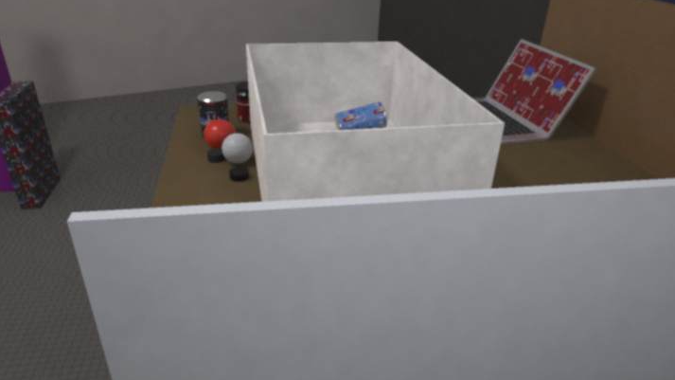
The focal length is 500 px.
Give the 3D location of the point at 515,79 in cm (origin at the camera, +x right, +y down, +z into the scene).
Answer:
(53.5, -33.3, 153.2)

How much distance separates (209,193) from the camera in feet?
3.460

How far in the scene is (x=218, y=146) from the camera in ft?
4.005

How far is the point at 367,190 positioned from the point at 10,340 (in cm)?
171.8

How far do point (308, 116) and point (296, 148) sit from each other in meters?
0.629

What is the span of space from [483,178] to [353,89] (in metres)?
0.603

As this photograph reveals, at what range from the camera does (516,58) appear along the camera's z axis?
5.107 ft

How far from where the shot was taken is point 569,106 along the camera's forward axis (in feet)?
4.347

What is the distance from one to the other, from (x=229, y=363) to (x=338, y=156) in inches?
14.06

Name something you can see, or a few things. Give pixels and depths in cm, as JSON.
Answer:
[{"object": "can", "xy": [212, 108], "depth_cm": 124.9}, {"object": "laptop", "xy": [535, 92], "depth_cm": 144.4}, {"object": "cap", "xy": [239, 173], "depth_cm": 110.2}]

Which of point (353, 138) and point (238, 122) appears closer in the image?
point (353, 138)

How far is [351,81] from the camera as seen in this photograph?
1.385 meters

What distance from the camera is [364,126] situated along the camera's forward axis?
4.058 ft

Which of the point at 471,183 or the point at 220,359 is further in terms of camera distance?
the point at 471,183

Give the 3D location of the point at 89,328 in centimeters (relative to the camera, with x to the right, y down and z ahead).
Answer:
(-96.2, 53.6, 193.0)

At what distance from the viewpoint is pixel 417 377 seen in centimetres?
81.7

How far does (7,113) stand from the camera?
242.5 cm
